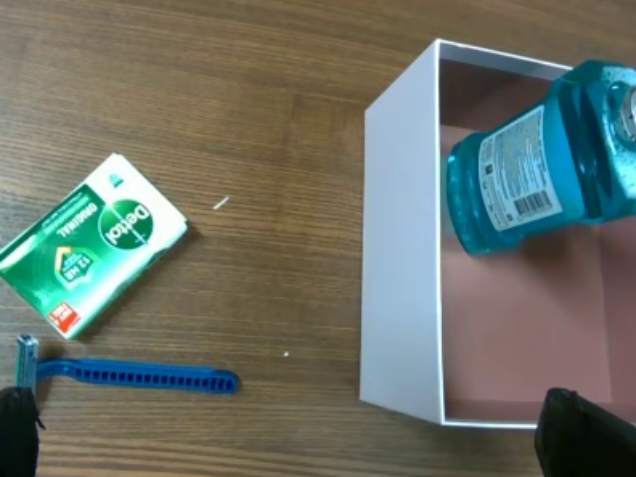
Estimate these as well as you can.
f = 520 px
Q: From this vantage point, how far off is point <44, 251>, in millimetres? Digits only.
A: 254
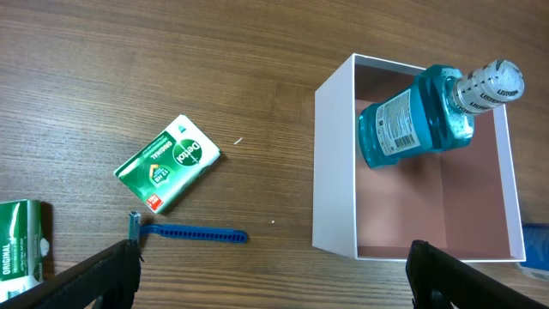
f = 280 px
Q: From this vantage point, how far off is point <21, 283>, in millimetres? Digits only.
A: 225
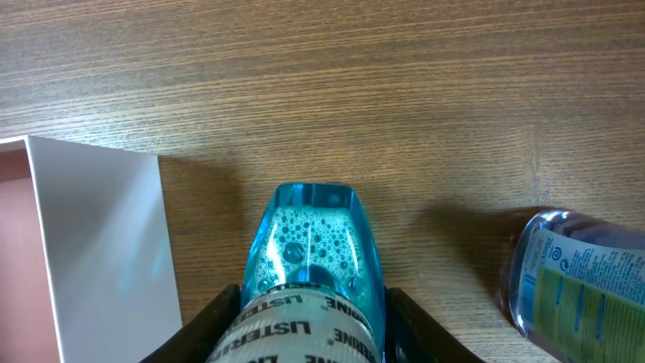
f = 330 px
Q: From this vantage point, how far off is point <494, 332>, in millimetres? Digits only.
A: 206
